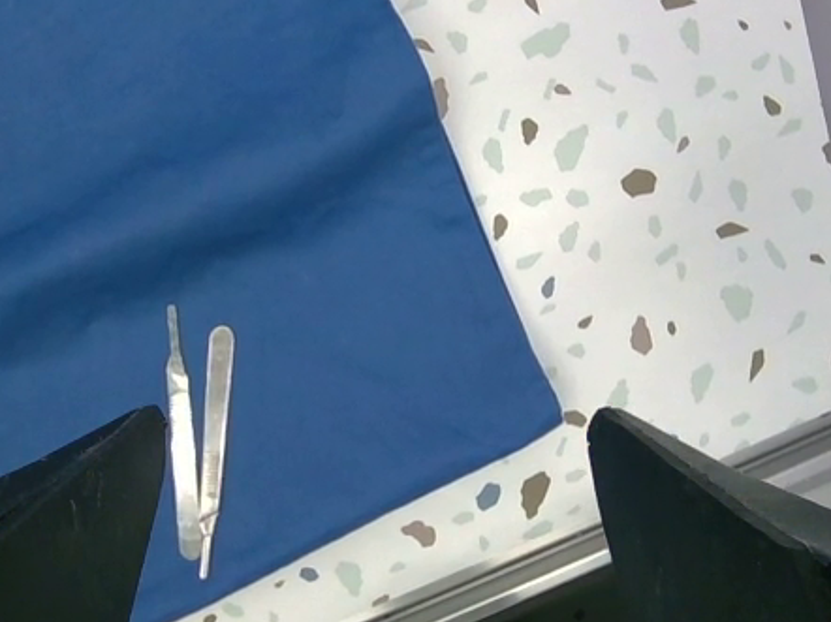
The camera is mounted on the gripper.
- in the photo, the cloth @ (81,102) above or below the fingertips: above
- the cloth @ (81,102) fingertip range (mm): 245
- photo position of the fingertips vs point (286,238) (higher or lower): lower
